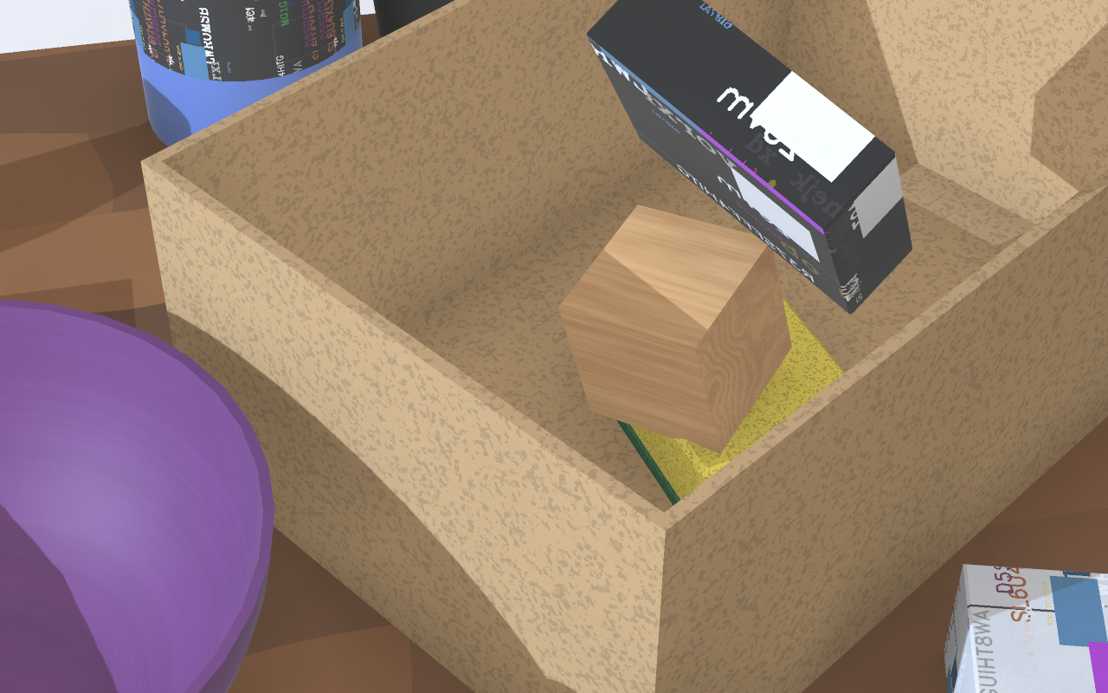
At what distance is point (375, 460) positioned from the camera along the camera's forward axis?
0.514 metres

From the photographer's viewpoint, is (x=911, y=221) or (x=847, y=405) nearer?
(x=847, y=405)

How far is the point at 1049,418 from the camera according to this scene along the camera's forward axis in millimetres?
584

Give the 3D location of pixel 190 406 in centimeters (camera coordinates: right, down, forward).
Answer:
(-10.4, 1.7, 53.6)

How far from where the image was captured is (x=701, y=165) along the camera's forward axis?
53.3 centimetres

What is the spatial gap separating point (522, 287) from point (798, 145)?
205 mm

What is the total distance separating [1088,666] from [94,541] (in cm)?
28.8

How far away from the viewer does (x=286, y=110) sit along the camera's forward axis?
557mm

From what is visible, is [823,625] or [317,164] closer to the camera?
[823,625]

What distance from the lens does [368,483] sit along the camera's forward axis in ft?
1.720

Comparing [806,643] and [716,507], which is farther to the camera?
[806,643]

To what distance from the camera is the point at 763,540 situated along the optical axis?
46.8 centimetres

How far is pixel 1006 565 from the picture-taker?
22.73 inches

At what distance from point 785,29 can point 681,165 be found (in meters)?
0.203

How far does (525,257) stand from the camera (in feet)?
2.241

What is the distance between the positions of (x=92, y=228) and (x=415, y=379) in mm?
268

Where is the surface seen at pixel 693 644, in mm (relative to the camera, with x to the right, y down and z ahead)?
(35, 75, 468)
